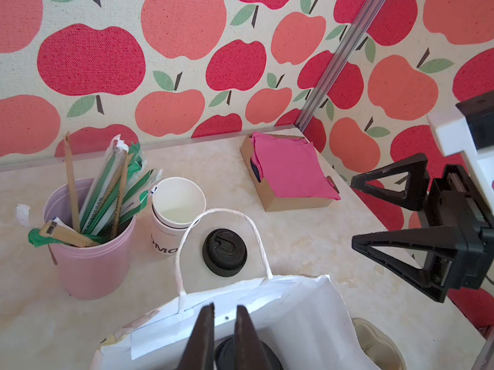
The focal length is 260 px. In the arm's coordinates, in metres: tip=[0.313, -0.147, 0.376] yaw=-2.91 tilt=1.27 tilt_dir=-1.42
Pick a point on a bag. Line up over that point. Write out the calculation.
Bag: at (320, 323)
Going straight down, the gripper lands: below the image
Offset right in the image ≈ 0.146 m
Offset up in the image ≈ 0.051 m
Image right, in the arm's axes = (cos(yaw), sin(yaw)) = (cos(-2.91), sin(-2.91)) = (-0.973, -0.230)
Image up, in the arm's axes = (-sin(yaw), cos(yaw)) = (0.230, -0.973)
Move = offset right × image right + offset up × image up = 0.146 × (-0.973, -0.230) + 0.051 × (0.230, -0.973) = (-0.130, -0.083) m
Goal = tip + move = (0.313, -0.147) + (-0.130, -0.083) = (0.183, -0.230) m
Length of the move = √((-0.130)² + (-0.083)²) = 0.154 m
Lined up to begin with (within 0.02 m)? 0.154 ≥ 0.02, so no
